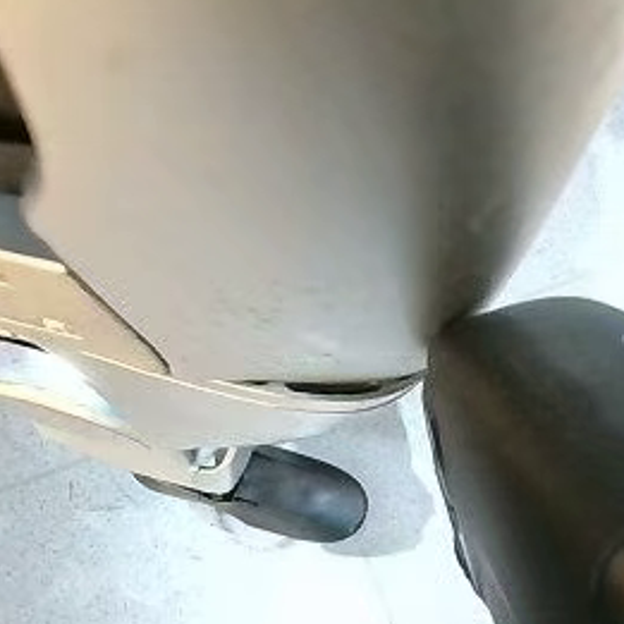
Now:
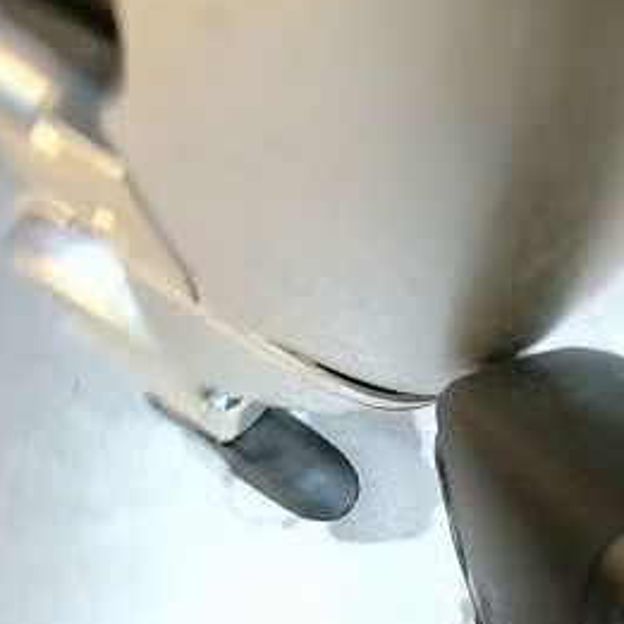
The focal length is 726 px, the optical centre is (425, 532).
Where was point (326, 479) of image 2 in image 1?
[330, 499]
